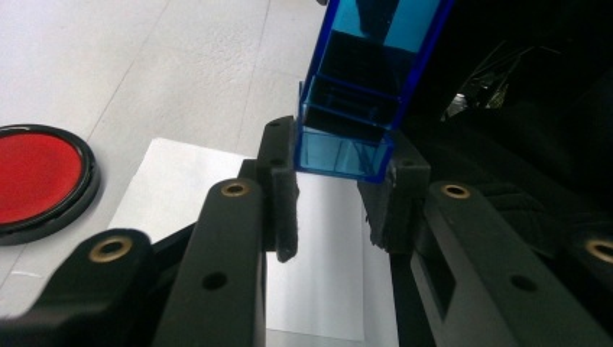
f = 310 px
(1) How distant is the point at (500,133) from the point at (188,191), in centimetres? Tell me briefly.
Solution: About 29.2 cm.
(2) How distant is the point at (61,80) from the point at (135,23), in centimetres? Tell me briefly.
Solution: About 8.5 cm.
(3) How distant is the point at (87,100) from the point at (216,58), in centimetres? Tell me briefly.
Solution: About 10.3 cm.
